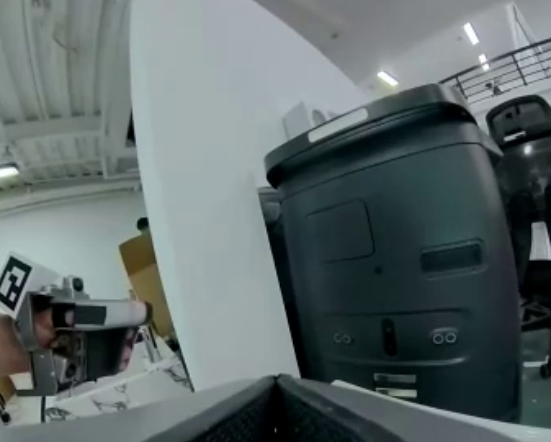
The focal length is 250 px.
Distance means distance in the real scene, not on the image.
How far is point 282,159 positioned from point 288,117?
1740mm

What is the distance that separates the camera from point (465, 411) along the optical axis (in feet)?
1.179

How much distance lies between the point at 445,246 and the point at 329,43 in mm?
5349

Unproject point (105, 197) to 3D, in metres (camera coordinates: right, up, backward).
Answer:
(-2.659, 0.427, -3.478)

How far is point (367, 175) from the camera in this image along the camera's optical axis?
0.506 m

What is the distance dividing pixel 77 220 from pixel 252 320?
3.936 meters

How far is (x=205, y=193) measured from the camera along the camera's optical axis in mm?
552

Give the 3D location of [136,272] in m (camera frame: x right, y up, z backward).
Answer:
(-0.923, -0.323, -1.492)

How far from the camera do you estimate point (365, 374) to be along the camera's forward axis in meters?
0.503

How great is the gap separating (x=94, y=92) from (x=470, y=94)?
662.7 centimetres

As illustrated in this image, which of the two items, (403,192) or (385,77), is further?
(385,77)

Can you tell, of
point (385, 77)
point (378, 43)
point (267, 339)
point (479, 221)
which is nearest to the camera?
point (479, 221)

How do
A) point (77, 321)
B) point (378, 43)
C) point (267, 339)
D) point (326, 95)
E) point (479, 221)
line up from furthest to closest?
point (378, 43), point (326, 95), point (267, 339), point (479, 221), point (77, 321)

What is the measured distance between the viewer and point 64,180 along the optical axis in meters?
3.154

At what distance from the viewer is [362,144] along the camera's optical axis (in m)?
0.503

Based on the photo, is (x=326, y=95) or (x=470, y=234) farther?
(x=326, y=95)

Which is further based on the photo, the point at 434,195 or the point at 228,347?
the point at 228,347

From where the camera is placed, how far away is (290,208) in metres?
0.642

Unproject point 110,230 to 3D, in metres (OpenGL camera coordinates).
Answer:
(-2.532, -0.085, -3.410)

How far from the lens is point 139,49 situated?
572 mm

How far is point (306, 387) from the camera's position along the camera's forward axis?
0.296 ft

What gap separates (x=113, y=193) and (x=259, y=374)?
13.224 feet

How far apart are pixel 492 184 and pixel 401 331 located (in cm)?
35.9
